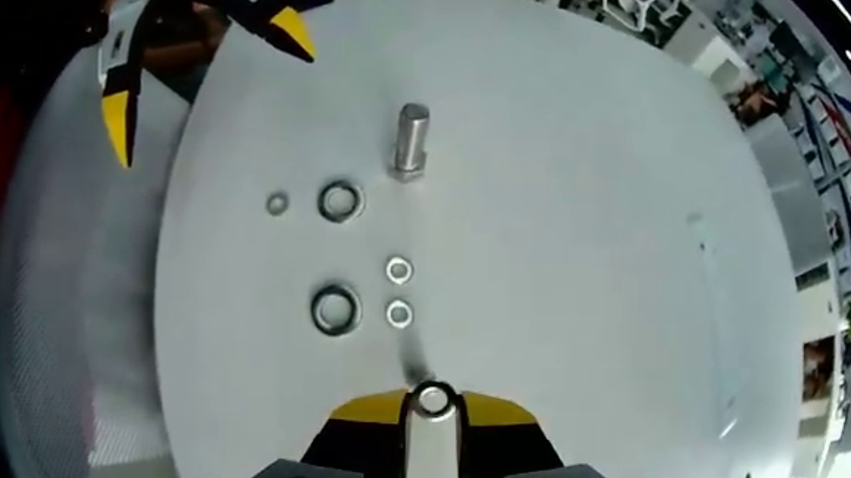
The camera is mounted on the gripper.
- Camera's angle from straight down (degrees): 22 degrees
